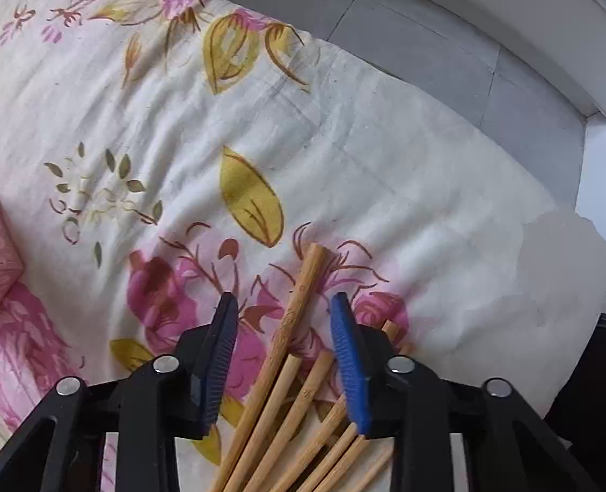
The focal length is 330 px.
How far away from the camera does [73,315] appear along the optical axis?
5.94 inches

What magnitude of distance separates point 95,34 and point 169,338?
19.5 centimetres

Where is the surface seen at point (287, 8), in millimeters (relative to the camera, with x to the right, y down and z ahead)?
(-22, -413, 471)

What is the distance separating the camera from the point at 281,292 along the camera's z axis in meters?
0.155

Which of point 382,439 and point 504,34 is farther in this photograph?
point 504,34

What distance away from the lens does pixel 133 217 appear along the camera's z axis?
0.152 m

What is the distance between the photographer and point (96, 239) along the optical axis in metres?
0.152

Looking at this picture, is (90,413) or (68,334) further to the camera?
(68,334)

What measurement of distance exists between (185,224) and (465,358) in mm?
161

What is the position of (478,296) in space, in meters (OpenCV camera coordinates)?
(0.092, 0.028, 0.156)

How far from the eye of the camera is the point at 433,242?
156 millimetres

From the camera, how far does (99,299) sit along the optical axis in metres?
0.152

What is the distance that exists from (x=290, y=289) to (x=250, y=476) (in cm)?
11.4

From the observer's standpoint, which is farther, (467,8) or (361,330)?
(467,8)

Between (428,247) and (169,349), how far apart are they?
13.9 centimetres

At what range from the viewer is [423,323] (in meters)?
0.157

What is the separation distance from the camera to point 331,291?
0.155 metres
